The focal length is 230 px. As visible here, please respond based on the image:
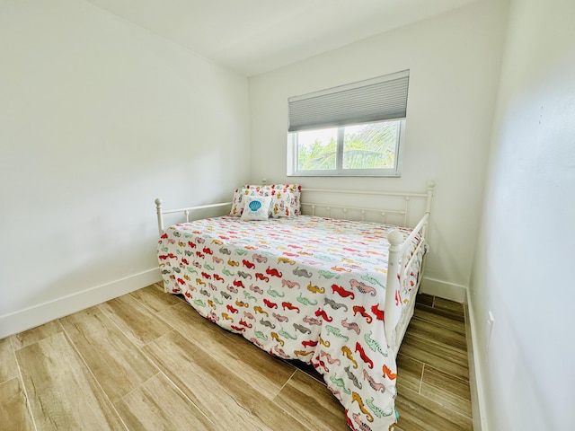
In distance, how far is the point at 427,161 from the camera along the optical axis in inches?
75.5

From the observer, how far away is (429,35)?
179cm

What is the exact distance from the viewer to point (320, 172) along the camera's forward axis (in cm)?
258

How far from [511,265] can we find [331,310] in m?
0.68

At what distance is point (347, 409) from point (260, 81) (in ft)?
10.2

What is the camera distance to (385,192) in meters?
2.10

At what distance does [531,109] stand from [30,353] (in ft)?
9.00

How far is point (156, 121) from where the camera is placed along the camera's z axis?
215 centimetres

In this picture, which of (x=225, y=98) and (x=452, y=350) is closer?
(x=452, y=350)

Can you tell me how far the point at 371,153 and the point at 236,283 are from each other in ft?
5.63

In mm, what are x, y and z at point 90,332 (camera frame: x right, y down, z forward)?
(-1335, 794, 1587)

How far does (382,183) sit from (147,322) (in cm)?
221

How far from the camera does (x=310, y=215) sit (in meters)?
2.58

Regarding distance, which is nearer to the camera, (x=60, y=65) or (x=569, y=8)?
(x=569, y=8)

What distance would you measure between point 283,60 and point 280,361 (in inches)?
107

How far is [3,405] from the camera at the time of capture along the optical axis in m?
1.09

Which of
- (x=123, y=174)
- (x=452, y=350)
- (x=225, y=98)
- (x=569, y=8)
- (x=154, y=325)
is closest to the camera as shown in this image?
(x=569, y=8)

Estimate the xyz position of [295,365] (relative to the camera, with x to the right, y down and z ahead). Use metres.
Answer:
(0.04, 0.84, 1.32)

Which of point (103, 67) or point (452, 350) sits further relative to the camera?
point (103, 67)

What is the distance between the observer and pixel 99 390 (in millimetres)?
1169

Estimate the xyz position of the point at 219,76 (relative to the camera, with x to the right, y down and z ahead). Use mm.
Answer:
(-759, -1553, 2623)

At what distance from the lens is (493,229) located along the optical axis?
120cm

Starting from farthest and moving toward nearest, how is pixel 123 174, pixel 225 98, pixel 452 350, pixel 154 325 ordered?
pixel 225 98
pixel 123 174
pixel 154 325
pixel 452 350
